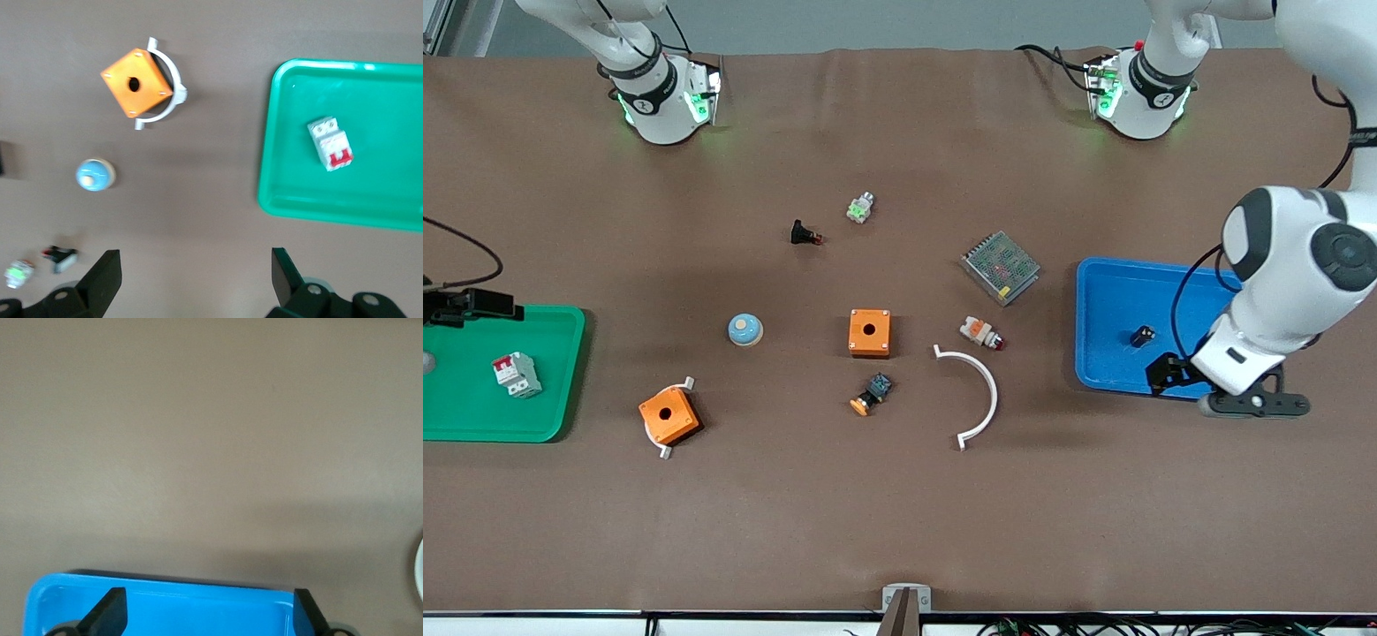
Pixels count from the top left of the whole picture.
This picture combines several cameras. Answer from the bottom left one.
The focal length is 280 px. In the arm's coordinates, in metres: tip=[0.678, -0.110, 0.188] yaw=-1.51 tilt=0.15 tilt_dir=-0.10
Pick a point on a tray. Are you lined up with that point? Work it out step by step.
Tray: pixel (160, 618)
Where the gripper would land: (216, 555)
Gap right in the image ~ -0.072 m
Gap up in the image ~ -0.078 m
Image right, in the arm's axes = (cos(yaw), sin(yaw)) = (cos(-1.51), sin(-1.51)) = (0.061, -0.998)
Image up, in the arm's axes = (-sin(yaw), cos(yaw)) = (0.998, 0.061)
Move = gap right * image right + gap up * image up = -0.072 * (0.061, -0.998) + (-0.078) * (0.998, 0.061) = (-0.082, 0.067) m
New position = tip + move = (0.678, -0.110) + (-0.082, 0.067) = (0.596, -0.043) m
Distance to move = sqrt((-0.082)**2 + 0.067**2) = 0.106 m
Lined up (within 0.02 m)? 0.106 >= 0.02, so no
